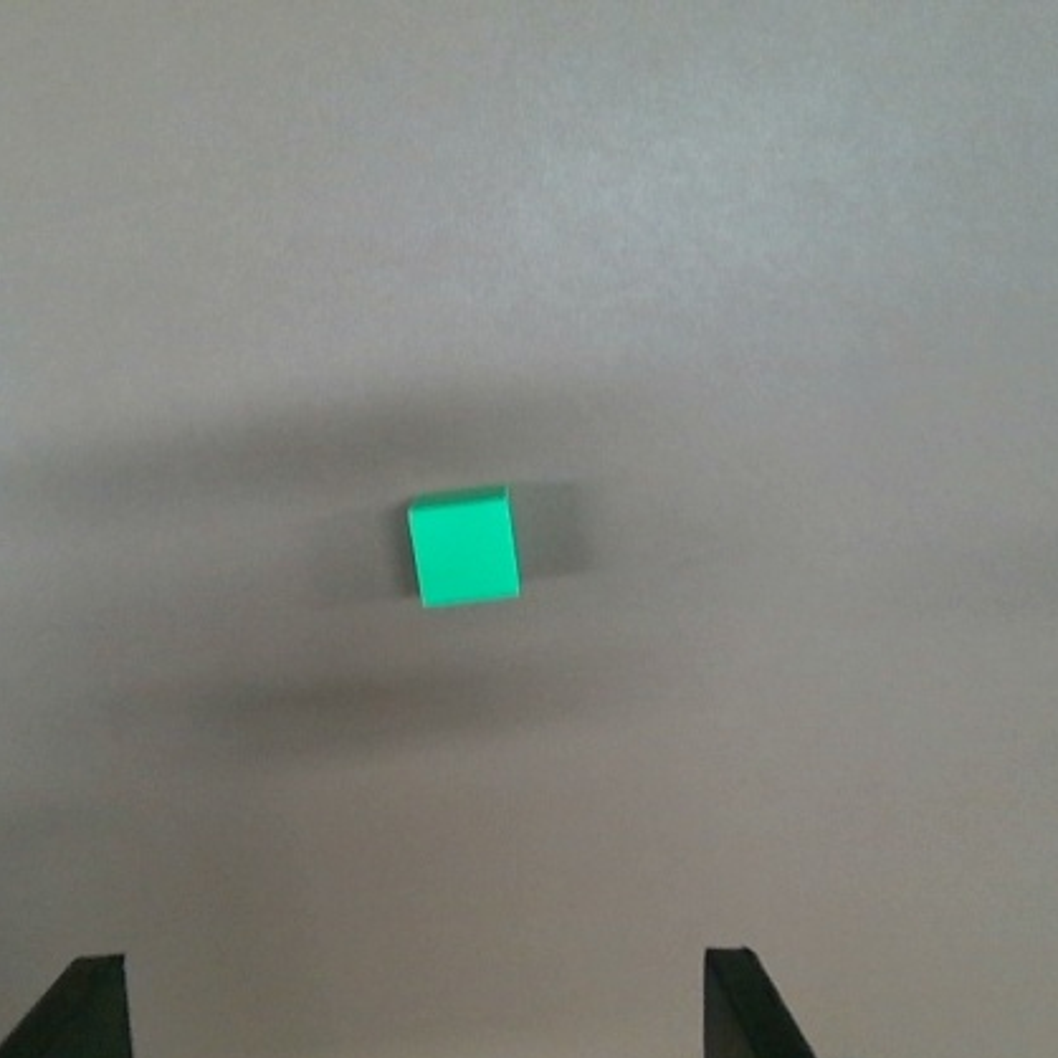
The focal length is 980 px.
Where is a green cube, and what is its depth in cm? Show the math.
Pixel: (461, 532)
Opposite edges: (456, 493), (471, 601)
Size in pixels = sqrt((471 - 456)**2 + (601 - 493)**2) = 109 px
Physical size ~ 3.9 cm
Distance = focal length * physical size / size in pixels = 980 * 3.9 / 109 = 35.1 cm
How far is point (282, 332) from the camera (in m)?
0.36
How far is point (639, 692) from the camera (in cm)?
39.2
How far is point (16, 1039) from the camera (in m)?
0.12
